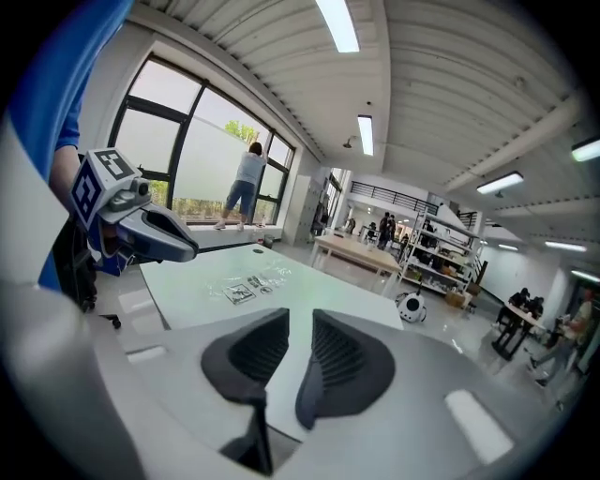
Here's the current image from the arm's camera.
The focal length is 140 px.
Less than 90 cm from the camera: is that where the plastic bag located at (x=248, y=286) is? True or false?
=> True.
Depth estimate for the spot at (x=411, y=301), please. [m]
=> Looks like 1.543 m.
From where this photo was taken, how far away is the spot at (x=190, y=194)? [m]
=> Close to 1.739 m.
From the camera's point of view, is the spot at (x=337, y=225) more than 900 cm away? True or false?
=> False.
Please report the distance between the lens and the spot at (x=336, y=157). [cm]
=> 386.0 cm.
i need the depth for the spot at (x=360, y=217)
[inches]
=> Somewhere near 192.2 in.
